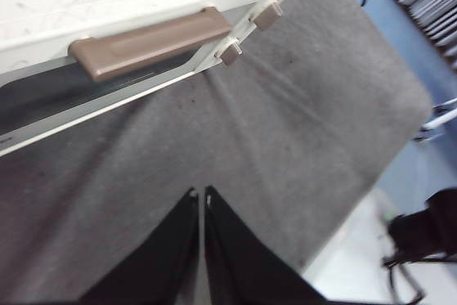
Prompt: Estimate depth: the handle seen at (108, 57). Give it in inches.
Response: The depth is 9.1 inches.

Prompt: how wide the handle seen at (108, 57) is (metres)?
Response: I'd say 0.026 metres.

